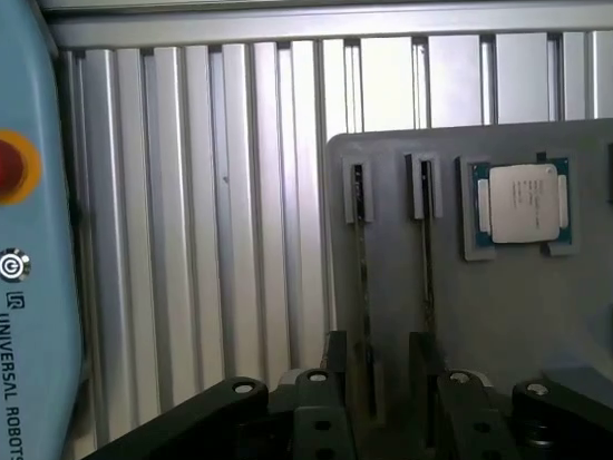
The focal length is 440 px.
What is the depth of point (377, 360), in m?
0.237
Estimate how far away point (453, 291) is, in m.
0.253
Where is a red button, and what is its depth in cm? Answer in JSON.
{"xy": [6, 159], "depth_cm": 20.2}
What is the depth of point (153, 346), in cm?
26.2
